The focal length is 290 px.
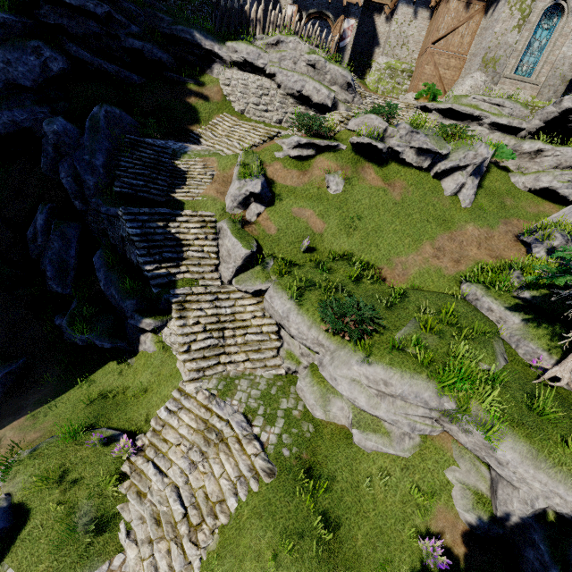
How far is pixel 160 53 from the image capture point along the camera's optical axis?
17750 mm

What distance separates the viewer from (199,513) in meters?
7.41

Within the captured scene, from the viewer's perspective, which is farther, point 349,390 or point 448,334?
point 448,334

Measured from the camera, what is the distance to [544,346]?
936cm

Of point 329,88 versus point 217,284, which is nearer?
point 217,284

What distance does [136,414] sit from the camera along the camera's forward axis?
9.77m

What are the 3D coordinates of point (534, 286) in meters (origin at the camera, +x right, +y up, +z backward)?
(9.59, -0.02, -11.02)

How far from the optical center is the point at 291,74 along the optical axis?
1898cm

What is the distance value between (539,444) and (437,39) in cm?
2724

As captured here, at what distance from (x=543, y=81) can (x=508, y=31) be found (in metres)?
4.14

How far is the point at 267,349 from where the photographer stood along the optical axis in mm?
11195

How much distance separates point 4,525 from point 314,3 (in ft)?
115

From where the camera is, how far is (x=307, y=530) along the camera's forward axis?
21.7 ft

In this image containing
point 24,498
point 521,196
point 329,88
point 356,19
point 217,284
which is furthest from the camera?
point 356,19

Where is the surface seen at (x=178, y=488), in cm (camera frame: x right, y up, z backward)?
(-299, -561, -793)

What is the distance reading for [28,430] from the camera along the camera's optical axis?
9594 mm

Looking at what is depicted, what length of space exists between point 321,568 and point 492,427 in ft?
16.4

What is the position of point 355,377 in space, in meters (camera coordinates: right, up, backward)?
(2.05, -2.71, -8.46)

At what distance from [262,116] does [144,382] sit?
1873cm

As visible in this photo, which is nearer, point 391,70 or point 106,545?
point 106,545

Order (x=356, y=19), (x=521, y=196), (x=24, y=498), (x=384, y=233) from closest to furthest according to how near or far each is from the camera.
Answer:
(x=24, y=498) → (x=384, y=233) → (x=521, y=196) → (x=356, y=19)

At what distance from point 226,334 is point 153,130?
13.8 metres

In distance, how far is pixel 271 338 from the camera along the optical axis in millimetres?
11383
